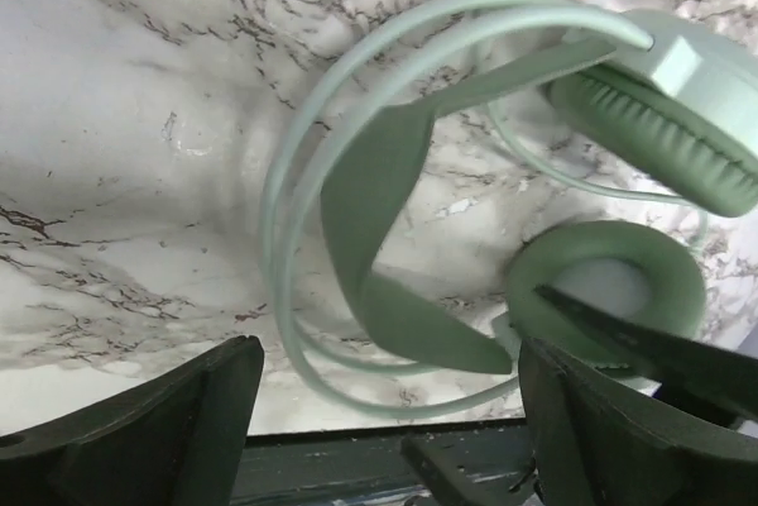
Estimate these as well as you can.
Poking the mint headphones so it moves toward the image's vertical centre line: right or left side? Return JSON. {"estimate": "right"}
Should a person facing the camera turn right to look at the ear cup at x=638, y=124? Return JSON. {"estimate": "no"}
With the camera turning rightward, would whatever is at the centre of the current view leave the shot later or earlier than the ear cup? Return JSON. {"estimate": "earlier"}
